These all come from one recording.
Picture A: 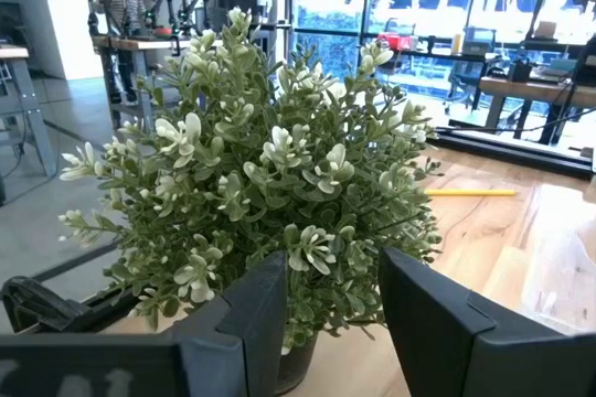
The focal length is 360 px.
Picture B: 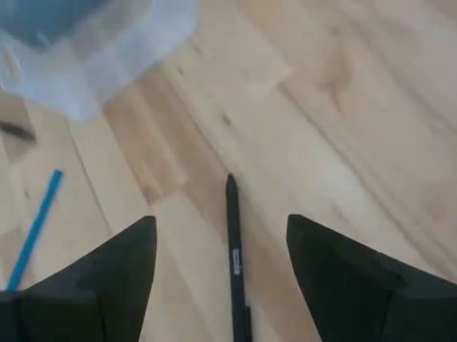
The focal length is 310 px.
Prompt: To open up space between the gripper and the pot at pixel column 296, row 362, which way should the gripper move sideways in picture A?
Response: right

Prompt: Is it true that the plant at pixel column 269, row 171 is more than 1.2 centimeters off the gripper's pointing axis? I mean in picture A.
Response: yes

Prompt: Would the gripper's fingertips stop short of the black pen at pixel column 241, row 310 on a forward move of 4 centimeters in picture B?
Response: yes

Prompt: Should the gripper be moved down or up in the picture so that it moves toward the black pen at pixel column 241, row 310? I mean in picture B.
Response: down

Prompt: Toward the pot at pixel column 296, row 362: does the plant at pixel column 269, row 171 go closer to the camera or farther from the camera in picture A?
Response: farther

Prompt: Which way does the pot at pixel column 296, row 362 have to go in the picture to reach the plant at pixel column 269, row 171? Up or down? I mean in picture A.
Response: up

